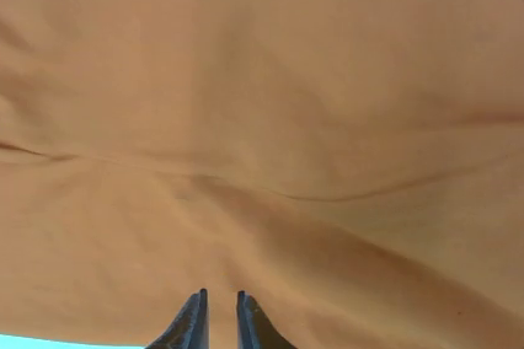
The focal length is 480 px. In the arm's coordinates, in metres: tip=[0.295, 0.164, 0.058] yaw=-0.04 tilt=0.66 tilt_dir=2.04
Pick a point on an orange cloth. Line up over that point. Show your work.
Orange cloth: at (362, 134)
Where the gripper would land: (262, 261)
Gap right in the image ≈ 0.034 m
Gap up in the image ≈ 0.049 m
Image right, in the arm's axes = (cos(yaw), sin(yaw)) = (cos(-0.04), sin(-0.04)) = (0.999, -0.040)
Image up, in the arm's axes = (-sin(yaw), cos(yaw)) = (0.040, 0.999)
Move = gap right × image right + gap up × image up = 0.034 × (0.999, -0.040) + 0.049 × (0.040, 0.999) = (0.036, 0.048) m
Goal = tip + move = (0.295, 0.164) + (0.036, 0.048) = (0.331, 0.212) m
Distance to move = √(0.036² + 0.048²) = 0.060 m
Already lined up (within 0.02 m)? 0.060 ≥ 0.02, so no
